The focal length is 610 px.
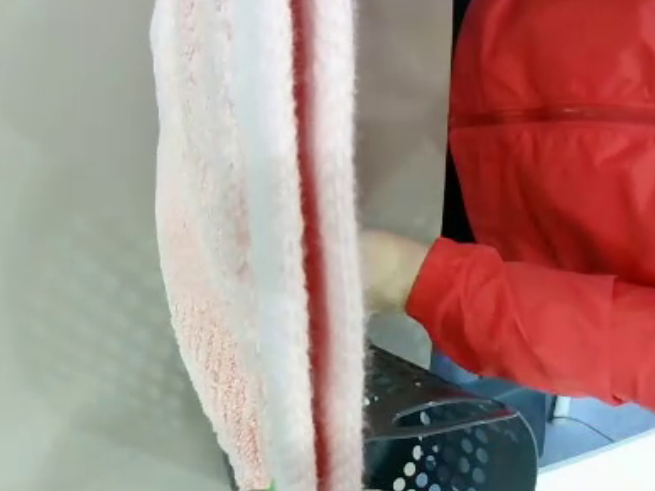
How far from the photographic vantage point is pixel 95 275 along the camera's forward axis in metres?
0.483

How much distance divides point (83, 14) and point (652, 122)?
0.438 m

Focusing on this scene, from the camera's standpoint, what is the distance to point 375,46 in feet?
1.774

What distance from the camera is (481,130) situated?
1.871ft

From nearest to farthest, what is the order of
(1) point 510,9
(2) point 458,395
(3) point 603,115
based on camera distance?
(2) point 458,395 < (3) point 603,115 < (1) point 510,9

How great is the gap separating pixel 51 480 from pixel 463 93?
0.549m

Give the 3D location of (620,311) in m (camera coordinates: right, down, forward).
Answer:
(0.219, 0.045, 0.420)

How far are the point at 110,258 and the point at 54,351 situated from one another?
9.5 centimetres

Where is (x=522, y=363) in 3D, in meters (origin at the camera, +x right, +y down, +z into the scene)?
(0.147, 0.086, 0.438)

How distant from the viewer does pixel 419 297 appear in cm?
47.0

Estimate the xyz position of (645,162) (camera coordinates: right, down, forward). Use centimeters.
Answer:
(23.1, -6.4, 40.4)

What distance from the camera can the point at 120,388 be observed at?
0.510m

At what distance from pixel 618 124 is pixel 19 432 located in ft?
1.835

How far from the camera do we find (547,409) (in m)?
1.941

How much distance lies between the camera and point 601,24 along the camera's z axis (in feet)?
1.396

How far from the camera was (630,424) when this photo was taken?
6.557ft

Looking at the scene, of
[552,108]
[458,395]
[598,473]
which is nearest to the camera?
[458,395]

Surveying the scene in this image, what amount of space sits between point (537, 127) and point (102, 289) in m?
0.391

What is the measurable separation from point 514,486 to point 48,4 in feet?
1.826

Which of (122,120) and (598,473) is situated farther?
(598,473)

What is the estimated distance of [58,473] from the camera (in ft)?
1.641

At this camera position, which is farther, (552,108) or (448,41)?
(448,41)

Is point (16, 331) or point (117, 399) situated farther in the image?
point (117, 399)
